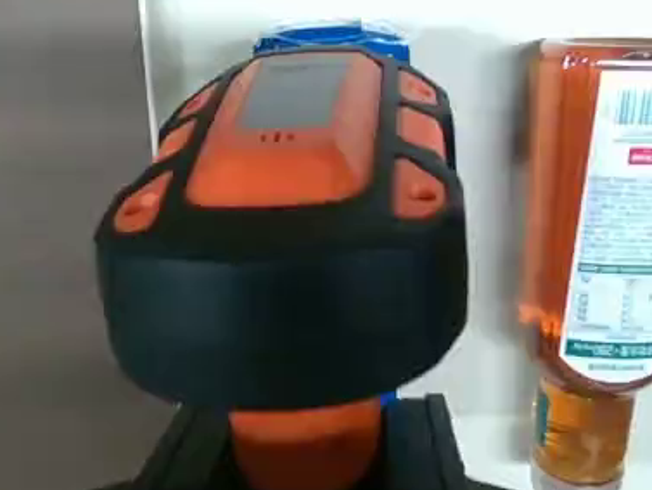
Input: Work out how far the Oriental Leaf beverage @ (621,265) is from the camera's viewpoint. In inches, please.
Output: 9.3 inches
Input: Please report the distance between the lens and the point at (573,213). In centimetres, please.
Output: 23.6 centimetres
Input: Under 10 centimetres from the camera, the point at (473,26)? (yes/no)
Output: No
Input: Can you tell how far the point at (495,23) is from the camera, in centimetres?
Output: 26.9 centimetres
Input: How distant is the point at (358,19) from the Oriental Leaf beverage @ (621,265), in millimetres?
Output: 142 millimetres
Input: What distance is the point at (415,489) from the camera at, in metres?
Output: 0.110 metres
